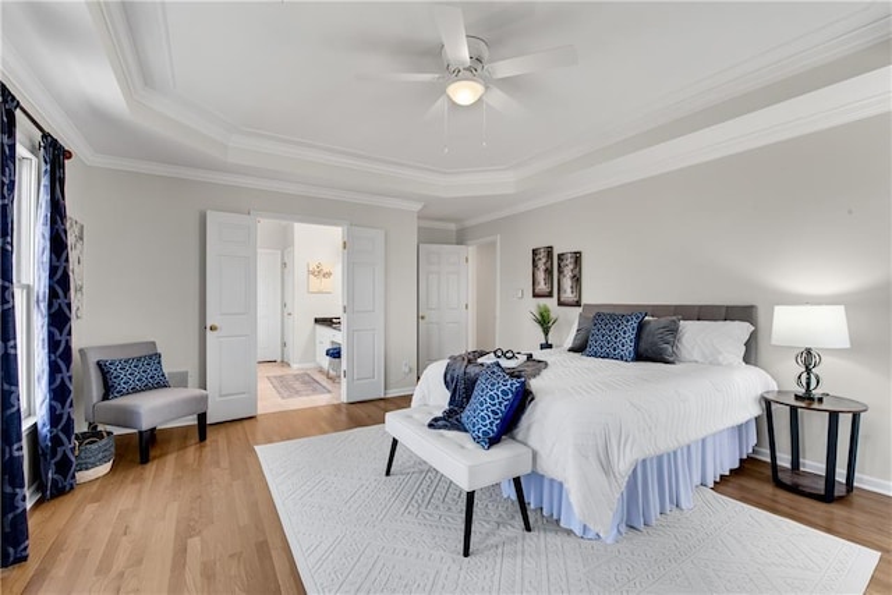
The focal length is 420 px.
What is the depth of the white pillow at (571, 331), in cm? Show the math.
Edge pixels: (579, 317), (564, 349)
Physical size: about 35.8 cm
Apparent size = sqrt((579 - 564)^2 + (349 - 317)^2) = 35 px
Distance = focal length * physical size / apparent size = 420 * 35.8 / 35 = 429.6 cm
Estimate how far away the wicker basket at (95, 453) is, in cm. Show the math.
Edge pixels: (94, 430), (94, 480)
Physical size: about 35.1 cm
Apparent size = 480 - 430 = 50 px
Distance = focal length * physical size / apparent size = 420 * 35.1 / 50 = 294.8 cm
